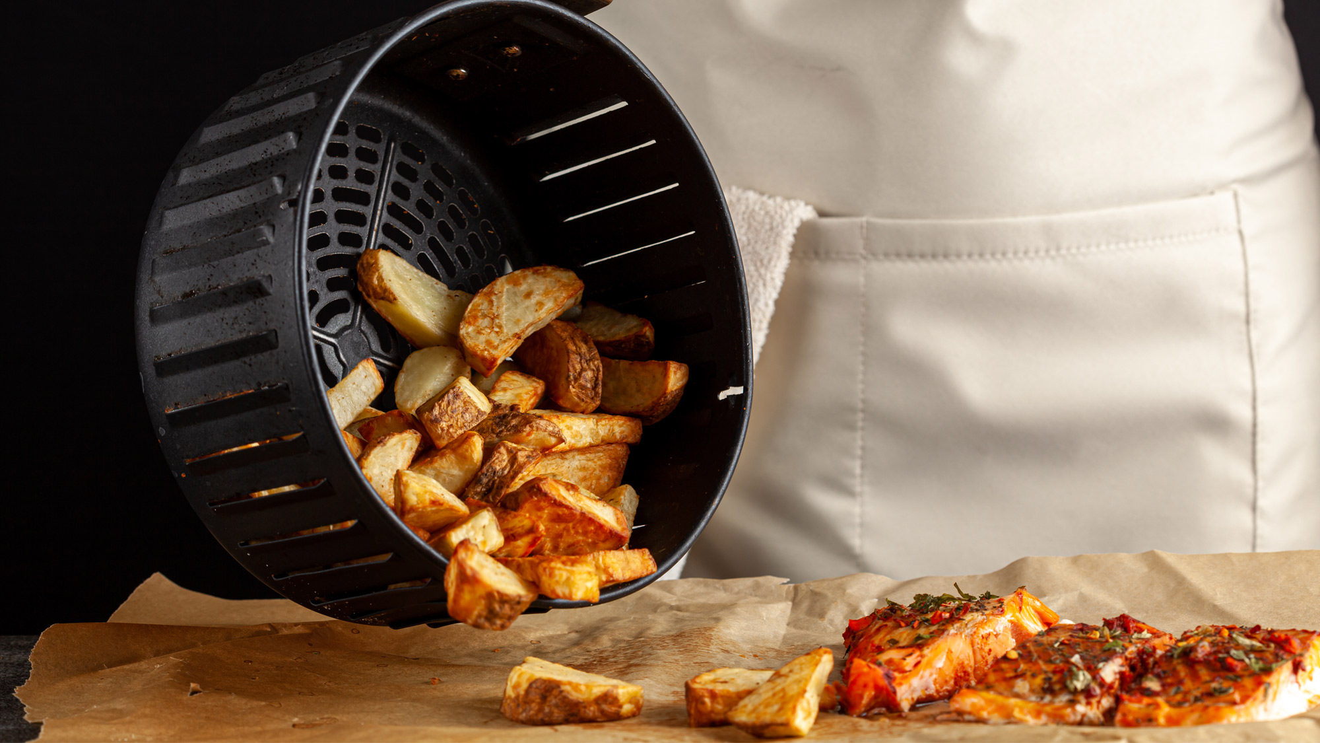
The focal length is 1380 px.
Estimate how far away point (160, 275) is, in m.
0.512
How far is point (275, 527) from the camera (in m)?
0.508
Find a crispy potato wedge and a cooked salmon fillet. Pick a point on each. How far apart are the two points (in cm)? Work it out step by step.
Crispy potato wedge: at (565, 695), depth ≈ 50.5 cm
Cooked salmon fillet: at (1065, 674), depth ≈ 50.1 cm
Gap across the image ≈ 18.2 cm
Depth gap = 50.5 - 50.1 = 0.4 cm
Distance = √(gap across the image² + depth gap²) = √(18.2² + 0.4²) = 18.2 cm
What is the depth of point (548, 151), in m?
0.678
